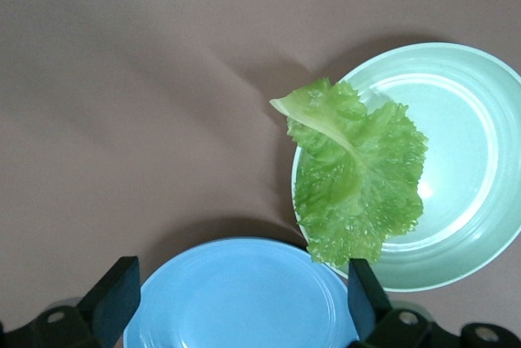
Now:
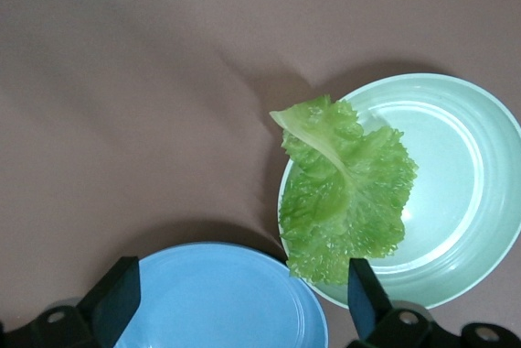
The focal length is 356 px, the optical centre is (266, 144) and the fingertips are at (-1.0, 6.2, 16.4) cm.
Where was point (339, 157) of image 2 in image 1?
[346, 137]
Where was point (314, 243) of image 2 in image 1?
[332, 226]
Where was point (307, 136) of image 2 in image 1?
[310, 121]
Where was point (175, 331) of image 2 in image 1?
[208, 329]
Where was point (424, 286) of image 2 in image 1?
[450, 258]
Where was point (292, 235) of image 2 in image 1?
[309, 221]
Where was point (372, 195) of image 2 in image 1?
[385, 172]
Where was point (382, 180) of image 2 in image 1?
[393, 157]
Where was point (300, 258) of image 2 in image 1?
[320, 243]
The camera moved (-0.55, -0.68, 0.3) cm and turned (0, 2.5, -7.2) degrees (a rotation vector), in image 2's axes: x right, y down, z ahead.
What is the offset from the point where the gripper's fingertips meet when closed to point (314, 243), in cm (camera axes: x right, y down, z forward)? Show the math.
In image 1: (332, 226)
Lens distortion: small
Without the rotation = (332, 226) rotated by (0, -2.5, 7.2) degrees = (305, 232)
Disparity in y = 232 - 243 = -11 px
Pixels from centre = 232 - 144 = 88 px
Depth = (focal length * move down - pixels from centre * move ahead) / disparity = (356 * (-0.68) - 88 * 0.3) / (-11) = (-242.08 - 26.4) / (-11) = -268.48 / (-11) = 24.4 cm
Right of the camera = (x - centre x) * depth / focal length = (314 - 266) * 24.4 / 356 = 3.3 cm
Down from the camera = (y - centre y) * depth / focal length = (243 - 144) * 24.4 / 356 = 6.8 cm
From the fingertips = (right, down, depth) - fingertips = (3.3, 6.8, 24.4) - (-1.0, 6.2, 16.4) = (4.3, 0.6, 8.0) cm
Is that point where the fingertips would close? no
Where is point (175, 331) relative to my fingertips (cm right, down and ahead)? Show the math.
In image 1: (208, 329)
Lens distortion: small
Without the rotation = (208, 329) rotated by (0, -2.5, 7.2) degrees = (169, 321)
Disparity in y = 321 - 331 = -10 px
Pixels from centre = 321 - 144 = 177 px
Depth = (focal length * move down - pixels from centre * move ahead) / disparity = (356 * (-0.68) - 177 * 0.3) / (-10) = (-242.08 - 53.1) / (-10) = -295.18 / (-10) = 29.5 cm
Right of the camera = (x - centre x) * depth / focal length = (175 - 266) * 29.5 / 356 = -7.5 cm
Down from the camera = (y - centre y) * depth / focal length = (331 - 144) * 29.5 / 356 = 15.5 cm
From the fingertips = (right, down, depth) - fingertips = (-7.5, 15.5, 29.5) - (-1.0, 6.2, 16.4) = (-6.5, 9.3, 13.1) cm
Is that point where the fingertips would close? no
